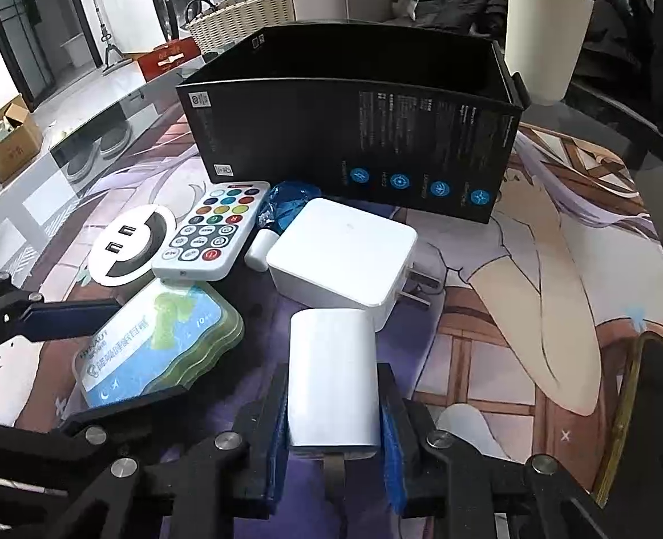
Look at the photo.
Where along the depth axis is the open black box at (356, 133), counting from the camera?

approx. 16.3 centimetres

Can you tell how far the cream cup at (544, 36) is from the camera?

approx. 21.9 centimetres

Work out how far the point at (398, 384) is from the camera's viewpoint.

approx. 13.4 centimetres

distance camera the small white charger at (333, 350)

approx. 10.1 centimetres

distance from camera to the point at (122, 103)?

approx. 37.5 centimetres

